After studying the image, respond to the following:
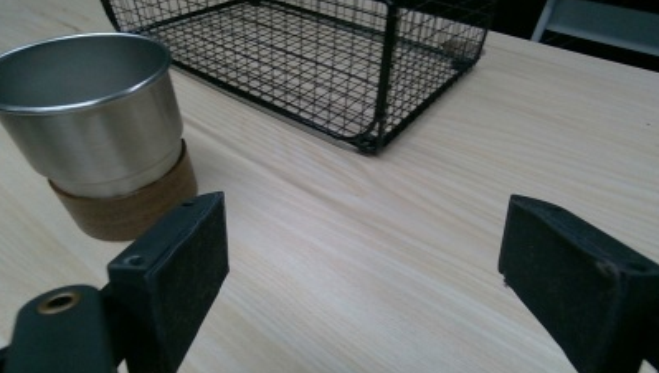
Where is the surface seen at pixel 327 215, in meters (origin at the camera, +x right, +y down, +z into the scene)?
(-0.001, 0.017, 0.212)

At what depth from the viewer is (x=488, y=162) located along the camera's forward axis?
256 mm

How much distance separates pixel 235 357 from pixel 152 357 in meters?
0.096

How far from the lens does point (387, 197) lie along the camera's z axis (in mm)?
225

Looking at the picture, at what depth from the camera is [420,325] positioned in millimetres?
165

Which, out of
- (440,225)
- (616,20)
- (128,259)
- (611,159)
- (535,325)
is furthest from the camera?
(616,20)

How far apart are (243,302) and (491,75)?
32.4 centimetres

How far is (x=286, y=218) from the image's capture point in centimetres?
20.8

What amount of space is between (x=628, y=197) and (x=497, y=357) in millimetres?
161

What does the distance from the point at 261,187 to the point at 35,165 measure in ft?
0.368

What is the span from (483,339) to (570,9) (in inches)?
83.84

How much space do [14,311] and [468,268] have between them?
0.218 metres

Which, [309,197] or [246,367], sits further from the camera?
[309,197]

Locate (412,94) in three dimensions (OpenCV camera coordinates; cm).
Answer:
(7.4, -8.2, 31.9)

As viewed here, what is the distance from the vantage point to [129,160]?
0.528 feet

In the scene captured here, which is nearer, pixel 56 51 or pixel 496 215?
pixel 56 51

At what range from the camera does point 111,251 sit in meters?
0.186

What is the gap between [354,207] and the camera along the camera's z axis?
0.218m

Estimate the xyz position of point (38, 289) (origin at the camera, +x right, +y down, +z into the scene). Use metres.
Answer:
(-0.138, 0.049, 0.168)

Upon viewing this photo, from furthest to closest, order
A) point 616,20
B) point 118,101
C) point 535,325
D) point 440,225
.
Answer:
point 616,20
point 440,225
point 535,325
point 118,101

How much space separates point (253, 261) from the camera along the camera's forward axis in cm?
18.6

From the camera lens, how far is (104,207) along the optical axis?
173 millimetres
